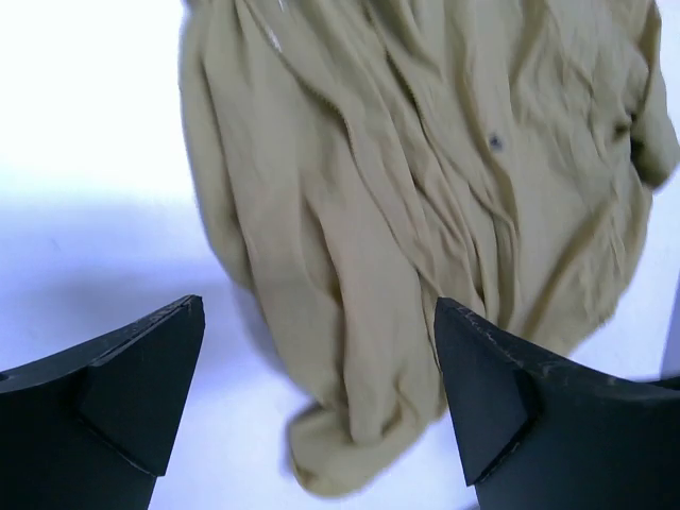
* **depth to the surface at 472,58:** 0.32 m
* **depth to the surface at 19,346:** 0.23 m
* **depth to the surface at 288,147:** 0.26 m
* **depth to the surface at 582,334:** 0.47 m
